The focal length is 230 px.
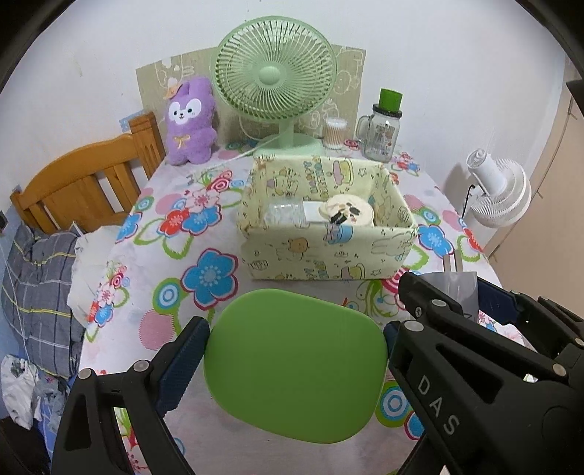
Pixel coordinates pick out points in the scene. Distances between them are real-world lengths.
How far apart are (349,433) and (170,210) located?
0.435 metres

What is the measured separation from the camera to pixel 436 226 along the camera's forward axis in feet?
1.220

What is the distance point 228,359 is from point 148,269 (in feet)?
0.920

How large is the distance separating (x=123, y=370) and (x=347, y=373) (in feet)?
0.924

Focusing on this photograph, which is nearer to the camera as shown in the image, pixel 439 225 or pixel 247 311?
pixel 247 311

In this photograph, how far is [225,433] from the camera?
16.1 centimetres

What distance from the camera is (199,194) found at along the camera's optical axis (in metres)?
0.421

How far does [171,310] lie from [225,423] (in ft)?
0.520

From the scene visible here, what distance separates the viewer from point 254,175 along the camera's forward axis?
11.54 inches

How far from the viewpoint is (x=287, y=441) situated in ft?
0.520

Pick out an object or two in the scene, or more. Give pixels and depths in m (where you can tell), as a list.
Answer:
- purple plush (190, 123): 0.441 m
- flat green rounded case (295, 366): 0.092 m
- wooden chair (81, 180)
- green desk fan (275, 71): 0.291 m
- glass mug jar (382, 130)
- cotton-swab jar (334, 133): 0.527 m

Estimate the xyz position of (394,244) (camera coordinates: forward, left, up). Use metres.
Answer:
(0.231, -0.112, -0.006)

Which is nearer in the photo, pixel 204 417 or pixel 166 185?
pixel 204 417

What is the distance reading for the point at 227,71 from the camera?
299 mm

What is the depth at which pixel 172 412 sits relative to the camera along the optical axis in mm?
168

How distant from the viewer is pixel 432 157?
0.670 meters

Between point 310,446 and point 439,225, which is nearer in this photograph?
point 310,446

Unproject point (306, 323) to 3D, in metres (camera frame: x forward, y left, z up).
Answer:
(0.103, -0.007, -0.041)
